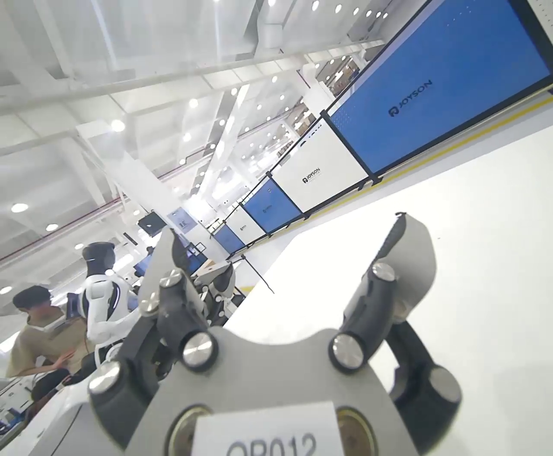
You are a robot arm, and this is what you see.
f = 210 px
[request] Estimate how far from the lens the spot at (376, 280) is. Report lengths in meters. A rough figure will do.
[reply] 0.07 meters
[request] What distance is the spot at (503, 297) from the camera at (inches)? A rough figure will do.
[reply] 7 inches
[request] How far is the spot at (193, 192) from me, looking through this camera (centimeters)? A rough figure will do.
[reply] 649 centimeters
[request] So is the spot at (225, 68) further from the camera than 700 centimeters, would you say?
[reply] no
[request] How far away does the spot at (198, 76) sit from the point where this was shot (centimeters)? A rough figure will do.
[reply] 478 centimeters
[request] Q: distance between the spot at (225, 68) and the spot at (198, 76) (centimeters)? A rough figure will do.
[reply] 73 centimeters
